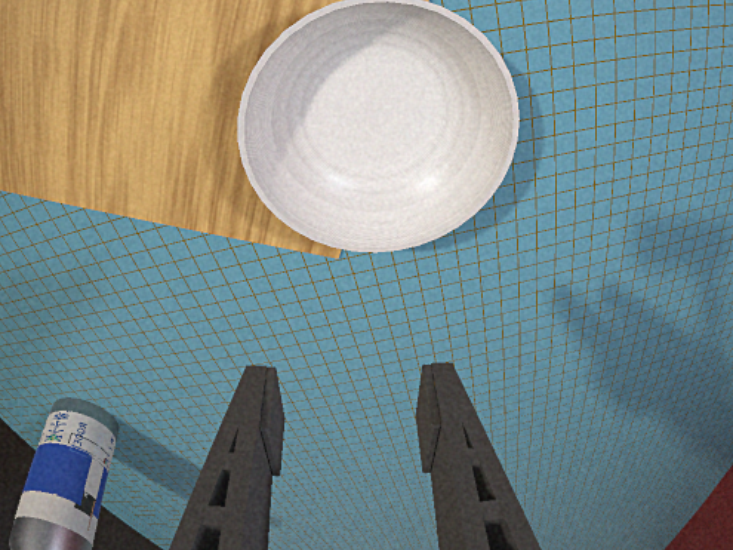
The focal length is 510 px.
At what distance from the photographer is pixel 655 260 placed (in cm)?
34.0

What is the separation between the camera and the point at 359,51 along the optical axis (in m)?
0.227

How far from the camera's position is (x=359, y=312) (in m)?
0.347

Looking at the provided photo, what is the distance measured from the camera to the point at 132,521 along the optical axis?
0.575 metres

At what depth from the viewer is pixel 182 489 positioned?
511mm

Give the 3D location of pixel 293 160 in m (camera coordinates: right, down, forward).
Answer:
(-0.037, -0.058, 0.254)

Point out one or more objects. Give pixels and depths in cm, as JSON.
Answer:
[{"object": "bowl", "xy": [378, 123], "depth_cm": 25.3}, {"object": "bottle", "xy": [62, 498], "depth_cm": 32.7}]

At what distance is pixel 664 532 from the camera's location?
0.846 meters

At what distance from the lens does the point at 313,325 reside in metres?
0.352

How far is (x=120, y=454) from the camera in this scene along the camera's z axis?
1.506ft

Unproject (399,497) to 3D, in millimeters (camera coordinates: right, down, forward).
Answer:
(37, 252, 544)
